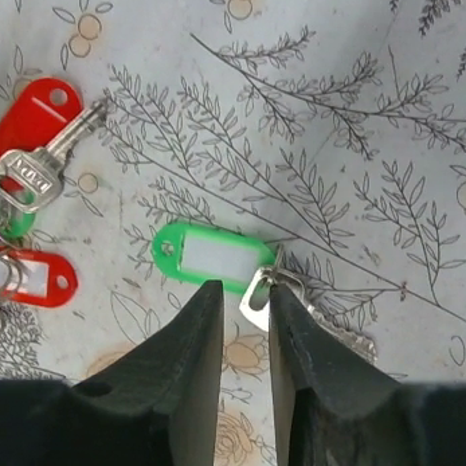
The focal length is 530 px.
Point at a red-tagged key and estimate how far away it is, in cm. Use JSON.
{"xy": [47, 285], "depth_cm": 21.4}
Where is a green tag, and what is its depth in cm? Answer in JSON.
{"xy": [196, 254], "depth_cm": 19.8}
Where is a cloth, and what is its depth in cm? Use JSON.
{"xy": [391, 90], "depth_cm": 17.5}
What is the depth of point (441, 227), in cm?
17.8
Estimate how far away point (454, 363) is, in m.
0.184
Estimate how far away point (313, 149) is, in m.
0.184
